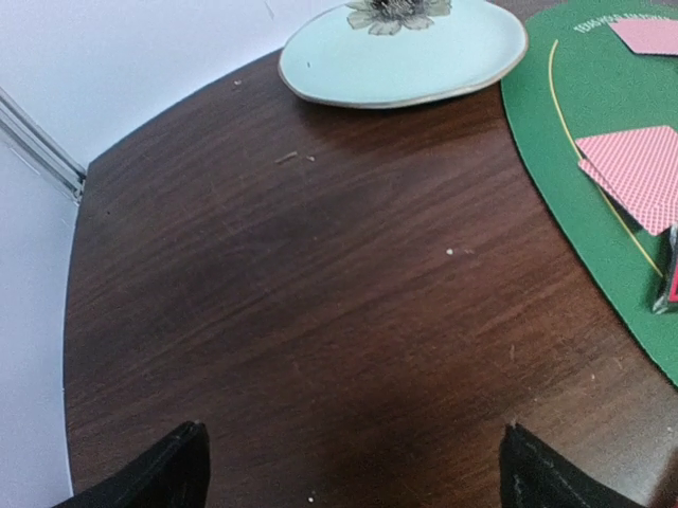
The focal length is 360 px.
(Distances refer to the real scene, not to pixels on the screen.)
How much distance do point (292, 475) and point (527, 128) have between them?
22.9cm

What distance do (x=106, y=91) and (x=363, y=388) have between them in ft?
1.324

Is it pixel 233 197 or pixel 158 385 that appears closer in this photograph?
pixel 158 385

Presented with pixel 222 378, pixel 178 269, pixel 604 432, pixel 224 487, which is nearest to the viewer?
pixel 604 432

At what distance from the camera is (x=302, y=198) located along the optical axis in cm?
20.9

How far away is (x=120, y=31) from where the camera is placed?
26.0 cm

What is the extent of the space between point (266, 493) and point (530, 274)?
0.159 meters

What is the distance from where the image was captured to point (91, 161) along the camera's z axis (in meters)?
0.330

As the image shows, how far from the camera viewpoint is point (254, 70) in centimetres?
31.0

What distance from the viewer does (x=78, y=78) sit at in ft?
0.905

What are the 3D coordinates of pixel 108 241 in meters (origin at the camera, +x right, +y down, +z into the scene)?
(-0.196, -0.019, 0.247)

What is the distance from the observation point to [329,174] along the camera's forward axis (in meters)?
0.213

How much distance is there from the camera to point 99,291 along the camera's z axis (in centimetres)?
22.4

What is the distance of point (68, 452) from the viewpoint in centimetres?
16.9

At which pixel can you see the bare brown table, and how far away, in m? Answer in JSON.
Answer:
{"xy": [265, 318], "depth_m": 0.178}

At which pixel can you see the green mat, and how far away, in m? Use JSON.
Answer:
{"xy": [561, 159], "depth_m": 0.174}

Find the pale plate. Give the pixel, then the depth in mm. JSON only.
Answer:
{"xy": [403, 64], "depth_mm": 241}

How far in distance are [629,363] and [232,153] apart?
0.279 metres

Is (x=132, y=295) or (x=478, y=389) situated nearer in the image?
(x=478, y=389)

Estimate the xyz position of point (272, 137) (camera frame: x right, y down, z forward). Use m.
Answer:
(-0.055, -0.094, 0.246)
